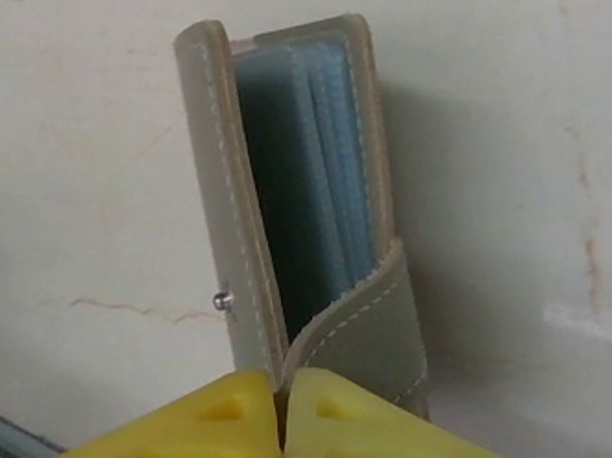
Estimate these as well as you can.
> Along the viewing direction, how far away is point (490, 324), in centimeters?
17.0 centimeters
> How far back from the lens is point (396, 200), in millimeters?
174 millimeters
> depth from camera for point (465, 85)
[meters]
0.157 meters
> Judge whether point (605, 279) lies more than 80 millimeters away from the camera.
yes
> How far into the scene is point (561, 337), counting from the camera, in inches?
6.4 inches
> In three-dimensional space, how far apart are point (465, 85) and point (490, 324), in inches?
2.1 inches
